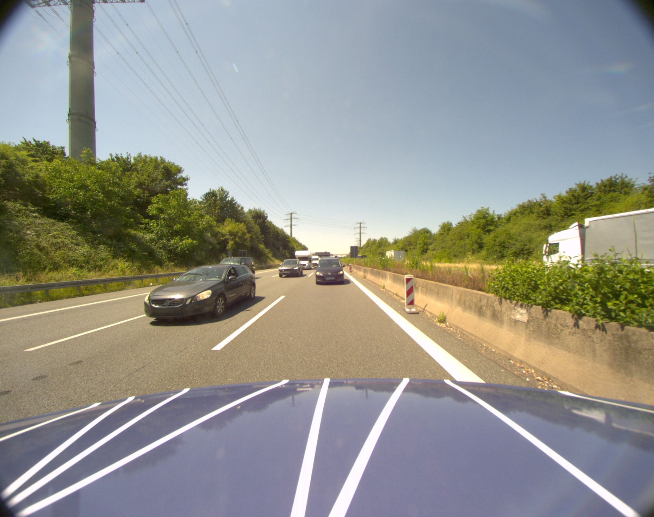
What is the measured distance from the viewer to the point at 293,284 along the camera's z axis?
1566 centimetres

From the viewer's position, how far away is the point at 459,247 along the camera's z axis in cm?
4846

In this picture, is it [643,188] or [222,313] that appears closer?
[222,313]

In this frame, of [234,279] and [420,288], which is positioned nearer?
[420,288]

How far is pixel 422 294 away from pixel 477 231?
4233cm

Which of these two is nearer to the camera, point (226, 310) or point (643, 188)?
point (226, 310)

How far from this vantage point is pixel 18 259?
1271cm

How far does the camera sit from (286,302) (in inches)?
362

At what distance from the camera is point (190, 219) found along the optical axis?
25.3 meters

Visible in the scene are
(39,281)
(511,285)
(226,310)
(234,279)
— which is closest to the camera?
(511,285)

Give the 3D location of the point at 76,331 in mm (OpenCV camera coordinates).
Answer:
(-6413, 1868, 5969)

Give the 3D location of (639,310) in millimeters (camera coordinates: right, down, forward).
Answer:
(3164, 530, 2357)

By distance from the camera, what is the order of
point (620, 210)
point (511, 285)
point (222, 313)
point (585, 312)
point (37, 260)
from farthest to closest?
point (620, 210) → point (37, 260) → point (222, 313) → point (511, 285) → point (585, 312)

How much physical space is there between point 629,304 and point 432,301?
3.79 m

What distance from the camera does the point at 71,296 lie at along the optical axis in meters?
11.6

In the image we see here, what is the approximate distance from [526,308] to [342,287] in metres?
10.6

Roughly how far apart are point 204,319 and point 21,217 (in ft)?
67.8

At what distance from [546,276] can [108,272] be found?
888 inches

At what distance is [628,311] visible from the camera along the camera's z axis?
2.30 metres

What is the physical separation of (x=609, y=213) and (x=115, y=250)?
45.6 meters

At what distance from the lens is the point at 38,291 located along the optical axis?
1031 centimetres

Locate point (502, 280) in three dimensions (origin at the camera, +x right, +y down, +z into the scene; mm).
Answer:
(3028, 373, 4023)

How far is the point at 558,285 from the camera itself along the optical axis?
306cm
